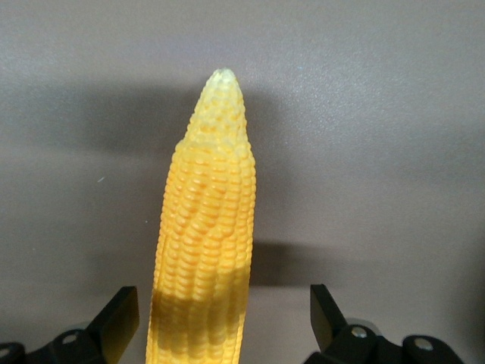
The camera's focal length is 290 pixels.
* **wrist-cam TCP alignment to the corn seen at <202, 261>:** left 0.3 inches / up 1.3 inches
